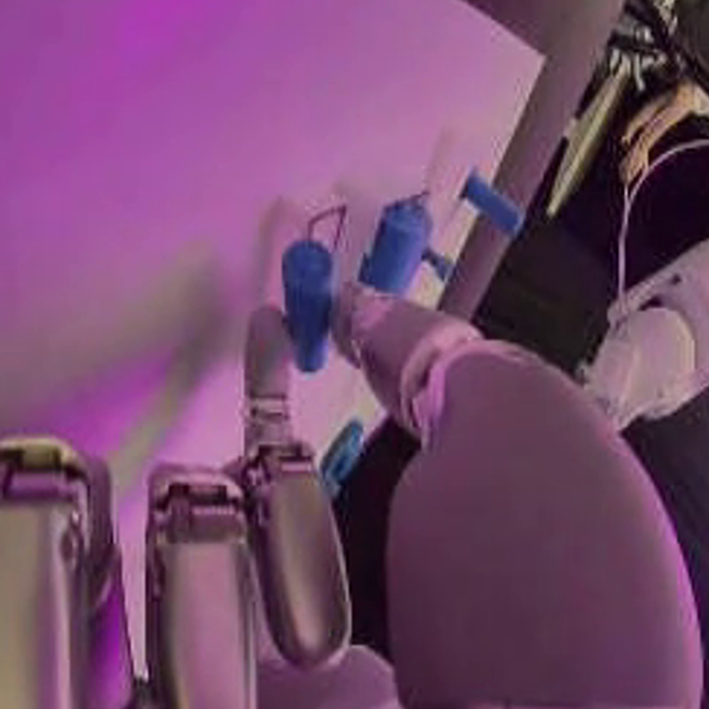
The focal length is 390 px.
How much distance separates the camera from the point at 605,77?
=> That's 1286 millimetres.
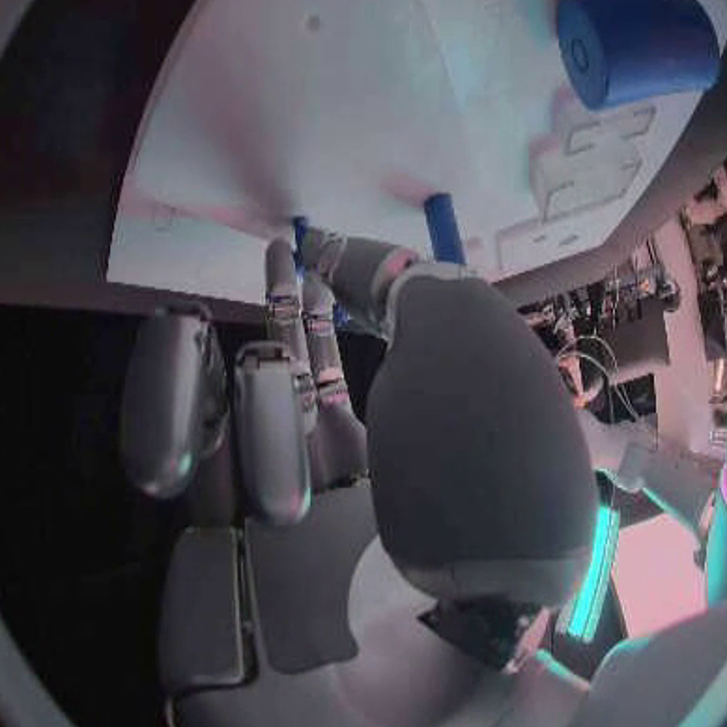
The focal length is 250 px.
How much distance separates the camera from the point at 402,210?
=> That's 138 millimetres.
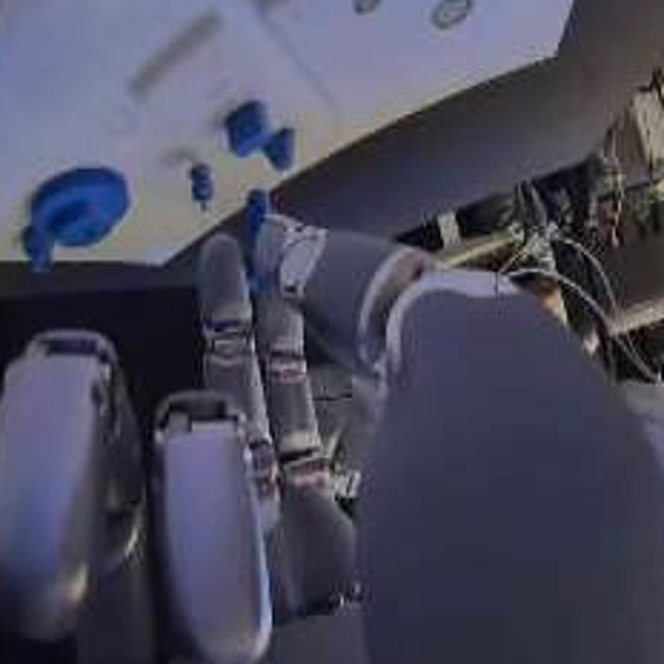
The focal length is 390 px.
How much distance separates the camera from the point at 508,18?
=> That's 187 millimetres.
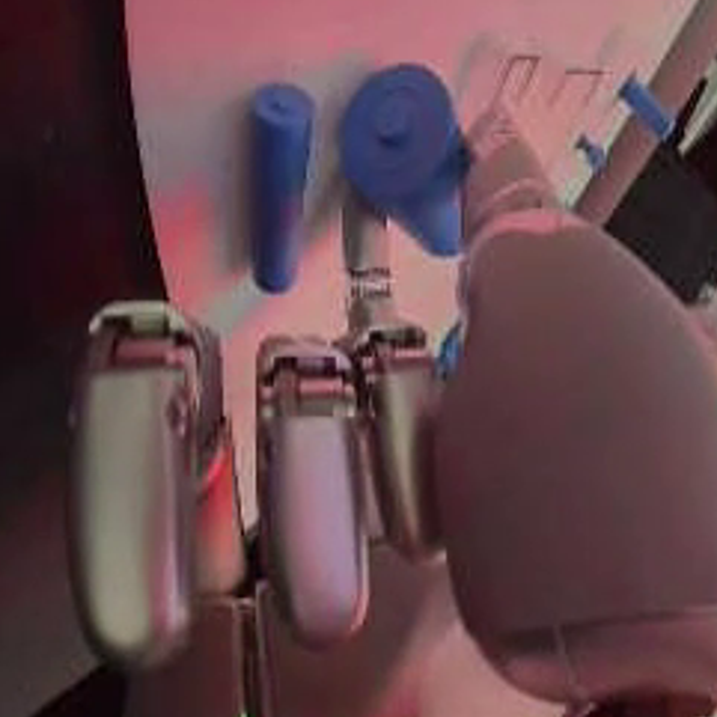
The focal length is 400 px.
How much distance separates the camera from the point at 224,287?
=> That's 127 millimetres.
